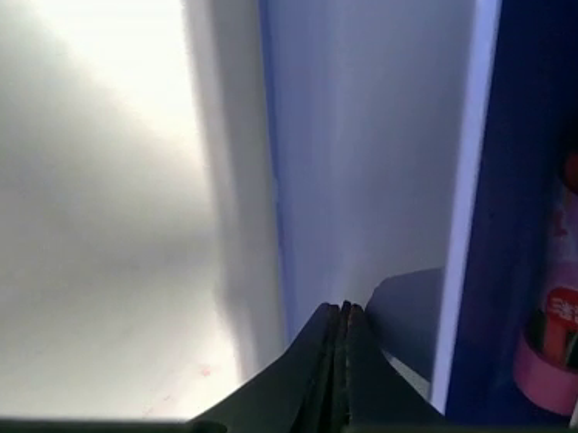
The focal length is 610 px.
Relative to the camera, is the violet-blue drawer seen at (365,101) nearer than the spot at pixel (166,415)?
Yes
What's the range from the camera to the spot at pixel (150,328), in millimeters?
~180 mm
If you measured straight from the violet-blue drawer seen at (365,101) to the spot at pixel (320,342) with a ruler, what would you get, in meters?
~0.047 m
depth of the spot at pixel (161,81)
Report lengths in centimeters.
~14.6 cm
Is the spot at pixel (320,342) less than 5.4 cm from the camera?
No
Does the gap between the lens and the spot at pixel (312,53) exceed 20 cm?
No
